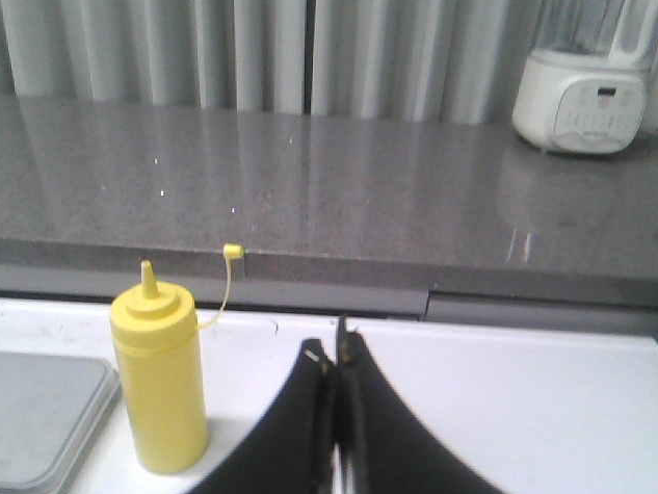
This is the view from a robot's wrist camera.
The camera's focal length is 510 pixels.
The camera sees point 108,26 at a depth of 1082mm.
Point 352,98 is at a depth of 1148mm.
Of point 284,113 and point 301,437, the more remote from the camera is point 284,113.
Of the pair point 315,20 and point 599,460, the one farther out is point 315,20.
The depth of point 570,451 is 495mm.
